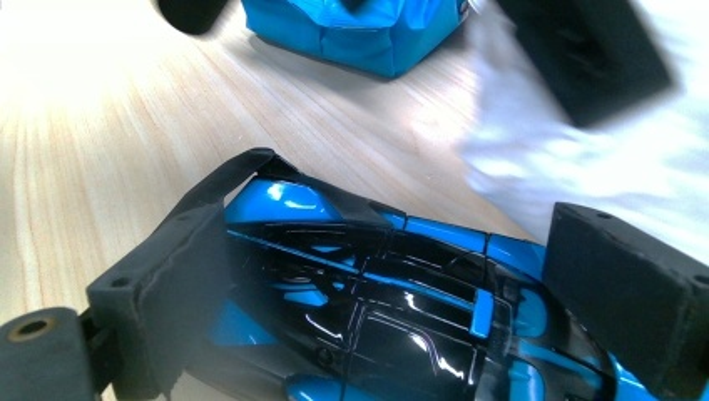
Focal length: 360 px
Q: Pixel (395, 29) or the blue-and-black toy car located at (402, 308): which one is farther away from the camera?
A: Pixel (395, 29) is deeper.
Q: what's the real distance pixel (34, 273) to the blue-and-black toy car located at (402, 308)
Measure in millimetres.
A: Estimated: 139 millimetres.
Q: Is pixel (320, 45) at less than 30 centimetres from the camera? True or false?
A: true
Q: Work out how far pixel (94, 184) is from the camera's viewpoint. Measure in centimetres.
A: The camera is 16.2 centimetres from pixel (94, 184).
